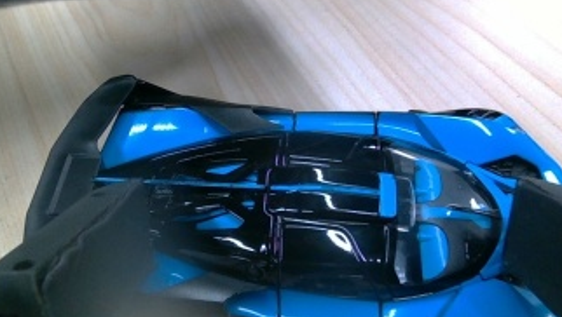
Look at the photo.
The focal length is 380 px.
Q: distance camera the surface at 377,286
A: 8.9 centimeters.
Q: Measure the straight-line distance from the car near 316,164 to the surface at 285,162.
A: 0.8 centimeters.
Q: Tell me if the car near 316,164 is farther away than the surface at 168,60. (Y/N)
A: N.
Q: camera to the surface at 496,94 distance pls
A: 14.3 centimeters.
Q: What's the depth to the surface at 533,159?
A: 10.6 centimeters.
Q: Along the viewing direction, how far away is the surface at 285,162?
A: 9.8 centimeters.
